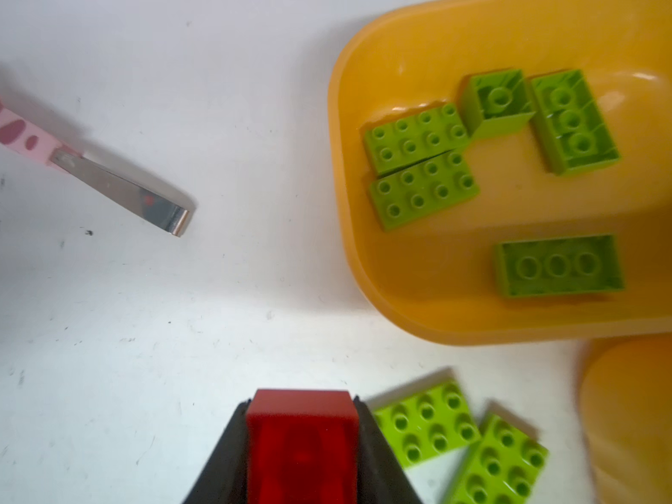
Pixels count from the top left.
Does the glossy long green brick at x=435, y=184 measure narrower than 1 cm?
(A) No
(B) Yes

(A) No

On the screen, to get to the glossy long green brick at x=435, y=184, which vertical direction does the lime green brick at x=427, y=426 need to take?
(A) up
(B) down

(A) up

